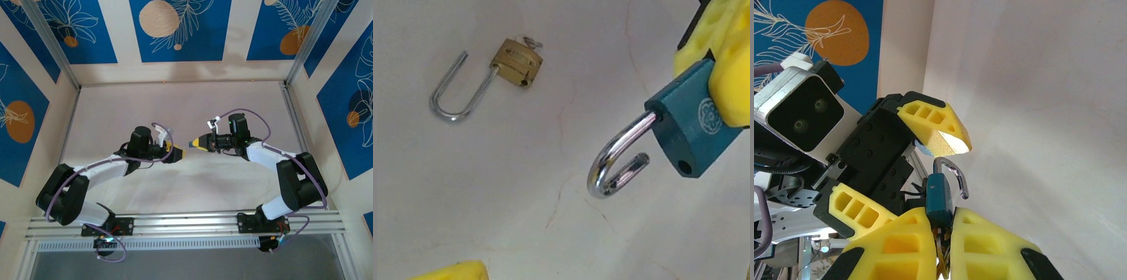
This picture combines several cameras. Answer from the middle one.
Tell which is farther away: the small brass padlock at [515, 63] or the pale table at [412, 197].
The small brass padlock, it's more distant.
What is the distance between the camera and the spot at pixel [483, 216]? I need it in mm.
Maybe 220 millimeters.
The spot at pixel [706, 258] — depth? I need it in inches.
11.3 inches from the camera.
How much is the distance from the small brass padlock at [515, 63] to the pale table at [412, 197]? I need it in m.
Approximately 0.110 meters.
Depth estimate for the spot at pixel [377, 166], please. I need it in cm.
Looks like 20.6 centimeters.
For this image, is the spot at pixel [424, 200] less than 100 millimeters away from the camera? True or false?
False
